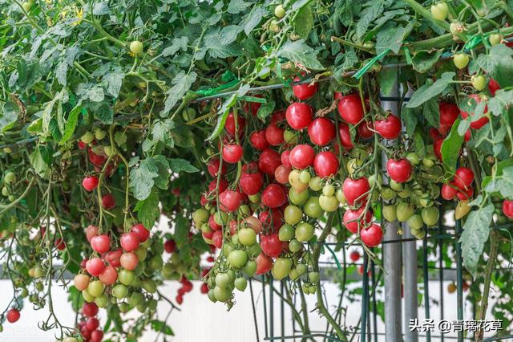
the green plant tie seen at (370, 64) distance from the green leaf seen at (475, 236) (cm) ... 24
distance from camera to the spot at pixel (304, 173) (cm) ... 138
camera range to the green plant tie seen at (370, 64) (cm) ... 121
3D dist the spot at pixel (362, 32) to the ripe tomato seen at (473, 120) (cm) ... 18
